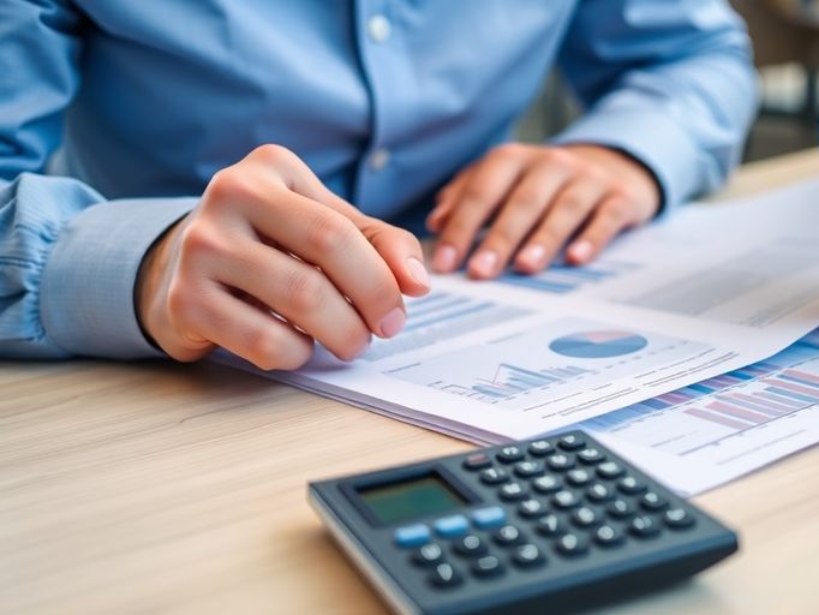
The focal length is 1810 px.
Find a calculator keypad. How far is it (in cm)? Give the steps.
Pixel: (539, 513)
Opposite edges: (400, 545), (680, 503)
Apparent span = √((680 − 400)² + (545 − 503)²) = 283 px
Physical span ≈ 8.9 cm
Depth = focal length × physical span / apparent span = 1810 × 8.9 / 283 = 56.9 cm
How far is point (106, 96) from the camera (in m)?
0.987
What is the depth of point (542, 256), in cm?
88.1
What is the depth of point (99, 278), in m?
0.767
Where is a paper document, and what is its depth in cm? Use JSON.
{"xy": [597, 323], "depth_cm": 77.0}
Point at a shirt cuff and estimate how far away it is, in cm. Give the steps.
Pixel: (103, 276)
Opposite edges: (71, 353), (136, 199)
Apparent span = √((136 − 71)² + (353 − 199)²) = 167 px
Physical span ≈ 7.1 cm
Depth = focal length × physical span / apparent span = 1810 × 7.1 / 167 = 77.0 cm
